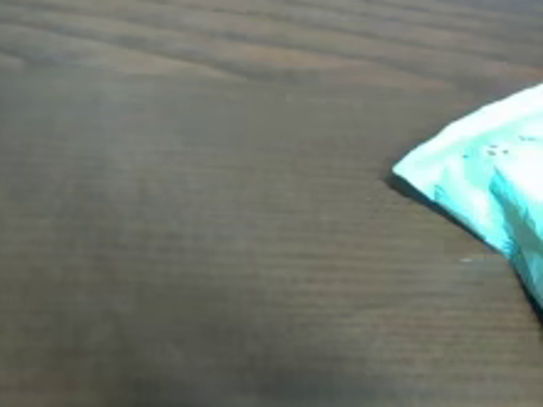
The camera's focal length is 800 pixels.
<question>depth from camera for the spot at pixel <161, 203>
Report lengths in cm.</question>
<answer>26.1</answer>
<question>the depth at the spot at pixel <62, 307> in cm?</question>
<answer>23.3</answer>
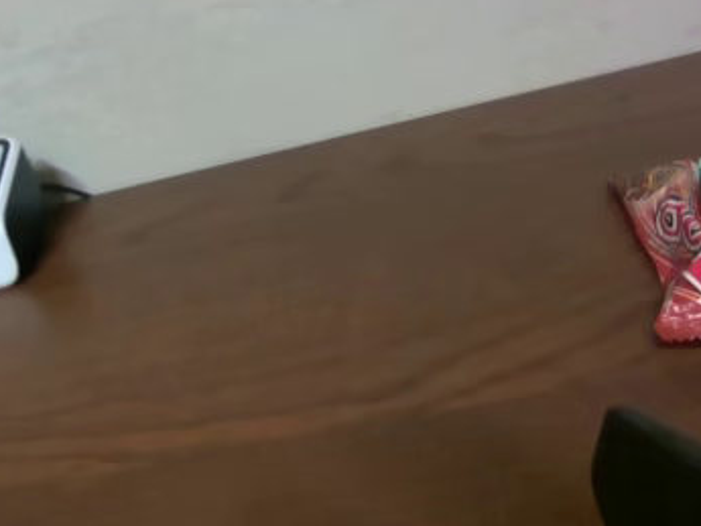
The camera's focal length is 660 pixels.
<question>depth from camera for the spot at pixel <295, 459>
Report lengths in cm.</question>
<answer>31.3</answer>
<question>the depth at the spot at pixel <315, 277> in cm?</question>
<answer>43.2</answer>
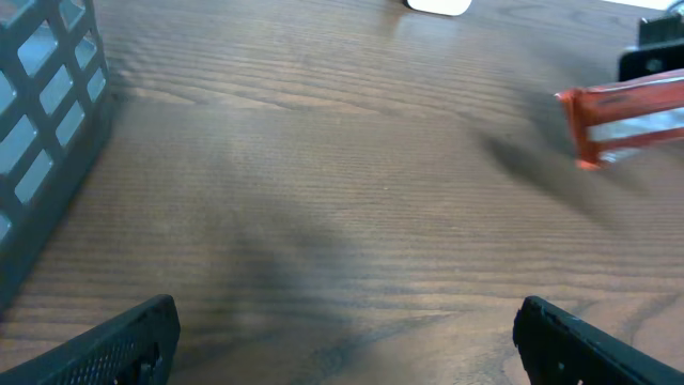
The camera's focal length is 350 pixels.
<question>depth from camera for the spot at pixel <325, 37>
Report lengths in cm.</question>
<answer>37.3</answer>
<question>the depth at the spot at pixel <647, 230> in cm?</question>
<answer>29.8</answer>
